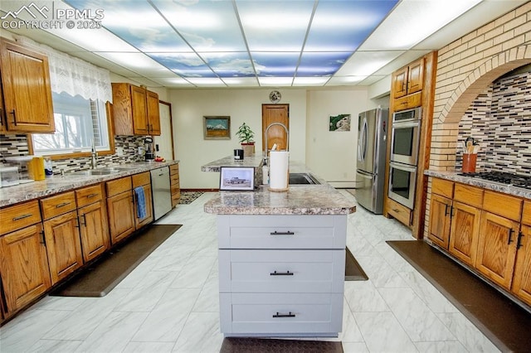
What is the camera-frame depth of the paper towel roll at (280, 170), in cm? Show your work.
Edge pixels: (279, 150), (279, 191)
True span parallel to the image plane ≈ 28.6 cm
Span in pixels = 191 − 150 = 41 px
Focal length ≈ 250 px
Distance from the camera = focal length × true span ÷ span in pixels = 250 × 28.6 ÷ 41 = 174.4 cm
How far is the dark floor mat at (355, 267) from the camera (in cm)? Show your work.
Edge pixels: (347, 247), (347, 281)
True span parallel to the image plane ≈ 33.6 cm
Span in pixels = 281 − 247 = 34 px
Distance from the camera = focal length × true span ÷ span in pixels = 250 × 33.6 ÷ 34 = 247.1 cm
